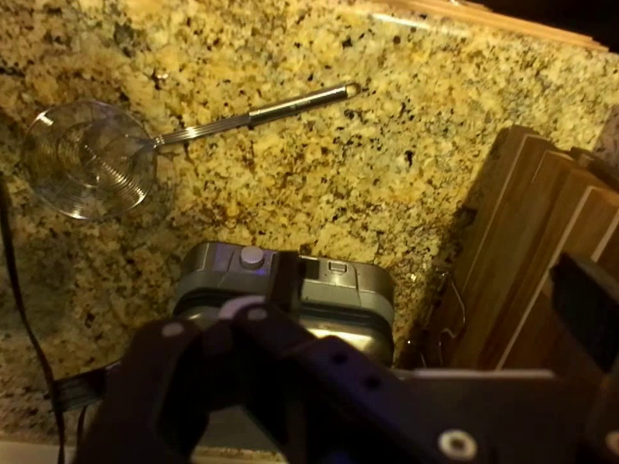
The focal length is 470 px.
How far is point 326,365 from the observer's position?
0.295 feet

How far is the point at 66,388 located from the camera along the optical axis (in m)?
0.629

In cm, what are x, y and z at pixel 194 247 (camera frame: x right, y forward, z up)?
(-16.0, 67.5, -2.1)

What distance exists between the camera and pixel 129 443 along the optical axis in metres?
0.080

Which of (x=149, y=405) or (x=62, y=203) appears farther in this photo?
(x=62, y=203)

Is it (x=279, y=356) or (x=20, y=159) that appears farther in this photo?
(x=20, y=159)

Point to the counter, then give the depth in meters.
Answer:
[312, 187], 0.629 meters

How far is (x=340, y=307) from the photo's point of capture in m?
0.592

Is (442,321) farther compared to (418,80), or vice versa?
(442,321)

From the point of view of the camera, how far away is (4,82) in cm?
56.8

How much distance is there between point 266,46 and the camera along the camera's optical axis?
1.785ft

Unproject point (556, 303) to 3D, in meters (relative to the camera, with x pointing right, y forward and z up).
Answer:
(0.082, 0.152, -0.024)

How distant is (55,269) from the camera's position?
69.6 cm

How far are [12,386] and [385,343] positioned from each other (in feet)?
2.002

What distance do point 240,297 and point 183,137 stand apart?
209 millimetres

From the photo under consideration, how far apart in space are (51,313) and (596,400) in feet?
2.609

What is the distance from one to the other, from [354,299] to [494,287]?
0.567 feet

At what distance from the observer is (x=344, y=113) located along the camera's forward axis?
0.581m
